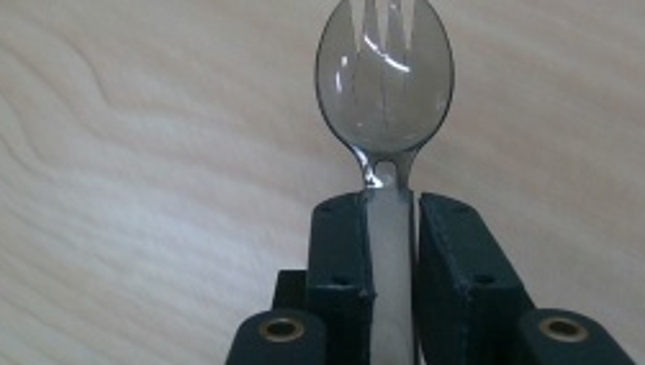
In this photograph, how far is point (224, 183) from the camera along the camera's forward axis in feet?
0.50

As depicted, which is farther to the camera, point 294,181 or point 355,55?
point 294,181

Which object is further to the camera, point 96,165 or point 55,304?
point 96,165

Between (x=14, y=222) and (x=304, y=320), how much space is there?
113mm

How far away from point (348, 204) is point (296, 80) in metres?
0.07

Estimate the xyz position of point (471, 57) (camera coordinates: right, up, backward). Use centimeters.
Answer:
(4.5, 3.8, -16.9)

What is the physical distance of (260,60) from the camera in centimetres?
17.4

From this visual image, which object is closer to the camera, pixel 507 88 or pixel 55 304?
pixel 55 304

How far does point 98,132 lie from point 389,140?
0.09 metres

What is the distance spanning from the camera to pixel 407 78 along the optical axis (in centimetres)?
11.2

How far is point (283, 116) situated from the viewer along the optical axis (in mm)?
163

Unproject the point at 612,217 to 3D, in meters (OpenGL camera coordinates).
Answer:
(0.074, -0.009, -0.139)

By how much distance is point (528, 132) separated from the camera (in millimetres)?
154

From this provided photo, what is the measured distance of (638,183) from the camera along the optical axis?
0.14 meters

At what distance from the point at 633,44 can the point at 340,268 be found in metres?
0.14

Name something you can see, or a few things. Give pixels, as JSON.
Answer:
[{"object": "clear plastic spork", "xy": [386, 78]}]

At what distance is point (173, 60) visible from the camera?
0.18 meters

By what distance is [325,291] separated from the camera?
0.248 feet
